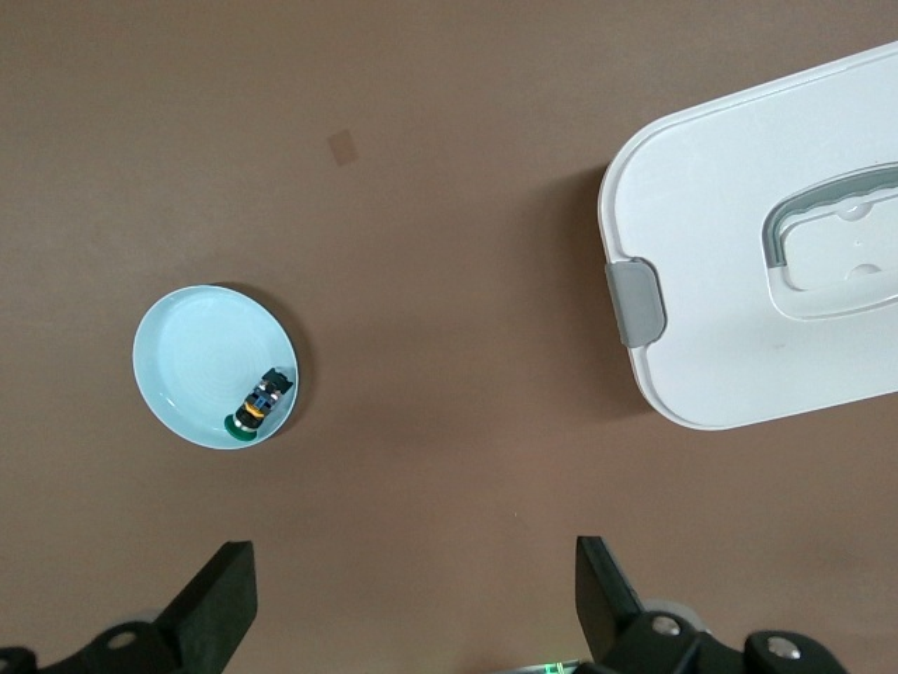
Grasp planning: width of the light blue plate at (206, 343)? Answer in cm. I'd put it at 18.5 cm.
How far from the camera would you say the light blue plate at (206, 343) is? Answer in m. That's 0.594 m.
